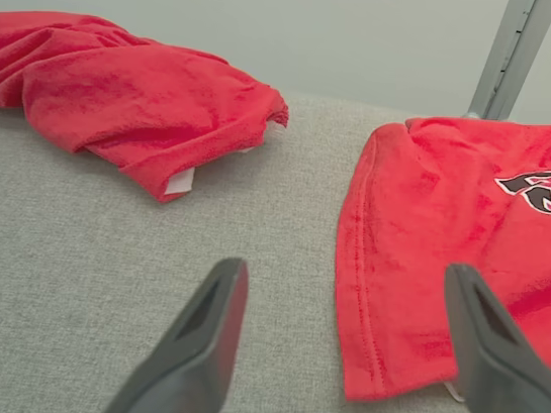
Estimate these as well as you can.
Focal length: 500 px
Q1. Measured from the camera, is the spot at [228, 223] farther than the spot at [383, 406]?
A. Yes B. No
A1. A. Yes

Q2. Measured from the camera, is the spot at [384, 391] farther than the spot at [141, 263]?
A. No B. Yes
A2. A. No

Q3. Measured from the camera, is the spot at [382, 122] farther than the spot at [253, 57]?
A. No B. Yes
A3. A. No

Q4. Tell me how far into the scene the spot at [133, 213] sits, measured from the camera.
A. 11.1 centimetres B. 52.0 centimetres C. 18.6 centimetres D. 31.1 centimetres
A4. D. 31.1 centimetres

Q5. Estimate the distance that separates the spot at [228, 223] and the spot at [133, 213].
A. 3.9 centimetres B. 5.7 centimetres
A5. B. 5.7 centimetres

Q6. Find the real distance, not the image one, between the spot at [141, 263] and the spot at [383, 406].
A. 15.0 centimetres B. 10.5 centimetres
A6. A. 15.0 centimetres

